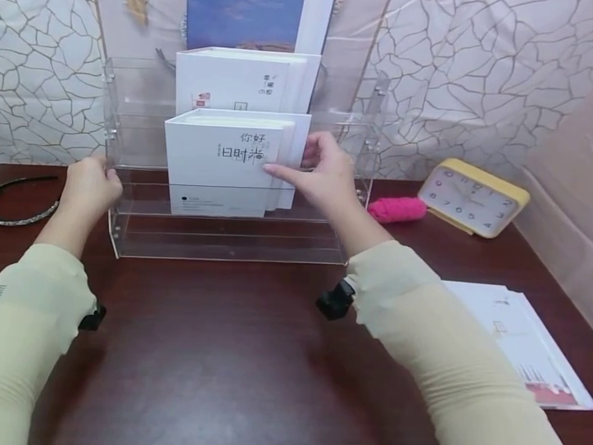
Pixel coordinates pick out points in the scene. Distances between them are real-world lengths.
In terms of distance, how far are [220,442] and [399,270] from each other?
0.285m

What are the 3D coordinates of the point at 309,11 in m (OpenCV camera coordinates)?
(0.015, -0.270, 0.450)

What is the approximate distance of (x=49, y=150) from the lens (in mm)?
670

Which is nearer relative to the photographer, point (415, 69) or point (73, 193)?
point (73, 193)

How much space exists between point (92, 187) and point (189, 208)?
0.158 m

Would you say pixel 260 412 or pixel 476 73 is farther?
pixel 476 73

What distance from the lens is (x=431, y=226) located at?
0.785 meters

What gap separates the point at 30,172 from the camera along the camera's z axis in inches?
25.69

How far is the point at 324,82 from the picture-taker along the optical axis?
0.627 meters

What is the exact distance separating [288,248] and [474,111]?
39.0 cm

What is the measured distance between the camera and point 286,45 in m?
0.459

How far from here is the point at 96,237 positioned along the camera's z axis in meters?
0.582

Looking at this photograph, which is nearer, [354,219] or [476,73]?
[354,219]

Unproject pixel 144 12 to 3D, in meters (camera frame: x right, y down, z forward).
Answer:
(-0.202, -0.315, 0.489)

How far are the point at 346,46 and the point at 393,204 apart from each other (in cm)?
29.7

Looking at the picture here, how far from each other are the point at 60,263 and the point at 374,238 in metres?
0.325

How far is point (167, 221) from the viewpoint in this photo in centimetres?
65.5

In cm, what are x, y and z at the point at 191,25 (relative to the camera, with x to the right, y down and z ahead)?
(-11.8, -25.1, 42.7)

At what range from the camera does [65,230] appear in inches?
15.05

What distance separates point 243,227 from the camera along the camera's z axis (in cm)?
67.2

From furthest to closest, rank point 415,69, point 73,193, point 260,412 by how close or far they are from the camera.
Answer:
point 415,69 > point 260,412 > point 73,193

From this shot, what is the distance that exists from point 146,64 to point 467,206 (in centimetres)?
59.8

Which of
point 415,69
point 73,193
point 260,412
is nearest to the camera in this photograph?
point 73,193
